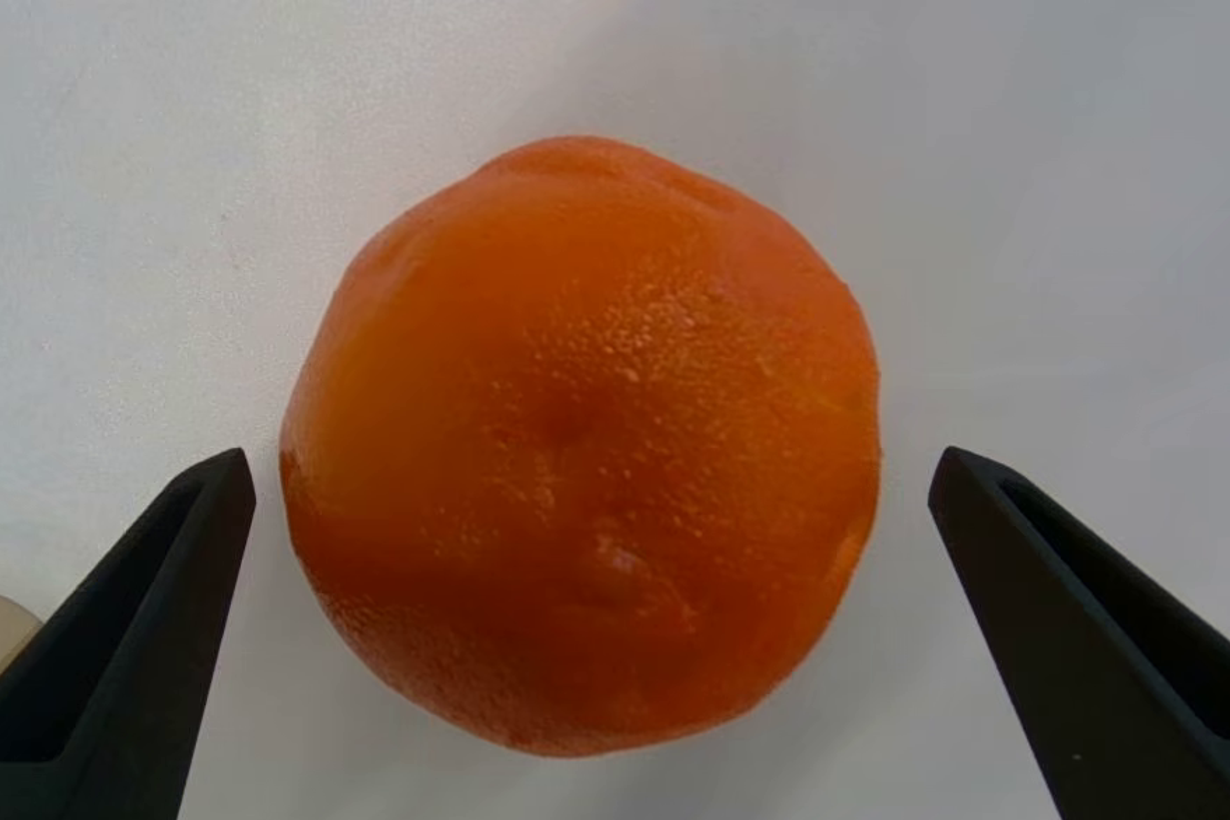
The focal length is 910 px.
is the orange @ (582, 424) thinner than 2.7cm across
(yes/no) No.
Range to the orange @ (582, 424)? 3.2in.
